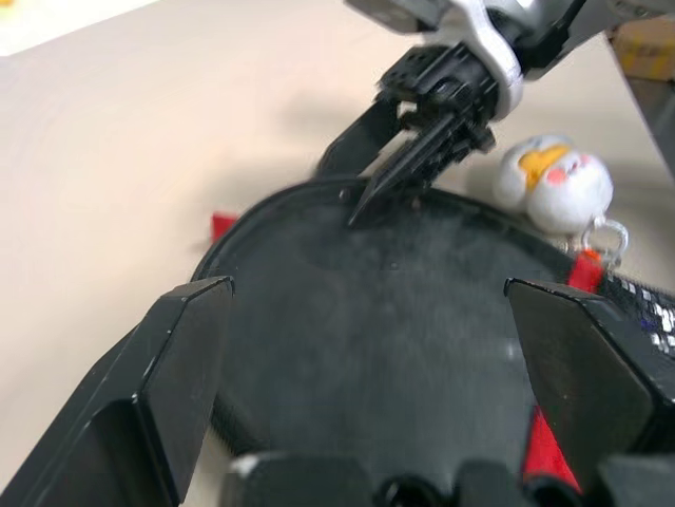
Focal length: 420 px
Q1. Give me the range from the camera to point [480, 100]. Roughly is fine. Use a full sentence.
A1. The estimated depth of point [480, 100] from the camera is 0.21 m.

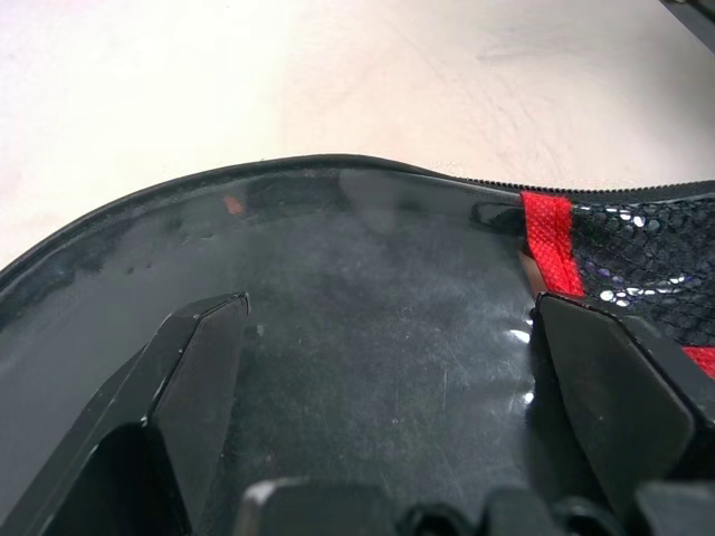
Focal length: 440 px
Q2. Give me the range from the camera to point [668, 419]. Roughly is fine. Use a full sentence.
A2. The estimated depth of point [668, 419] from the camera is 0.06 m.

